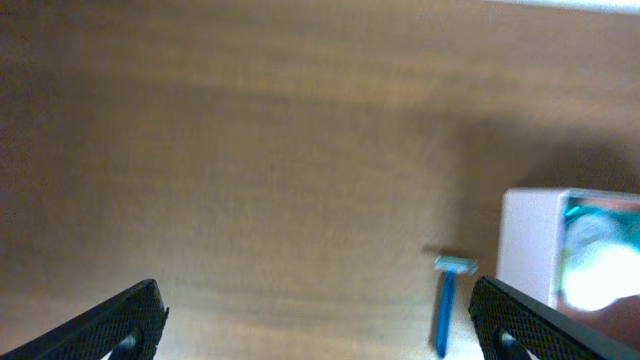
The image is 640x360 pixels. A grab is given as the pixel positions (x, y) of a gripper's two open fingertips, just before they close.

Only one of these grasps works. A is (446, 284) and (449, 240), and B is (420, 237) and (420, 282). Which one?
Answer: A

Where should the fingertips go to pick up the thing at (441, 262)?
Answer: [[450, 276], [453, 248]]

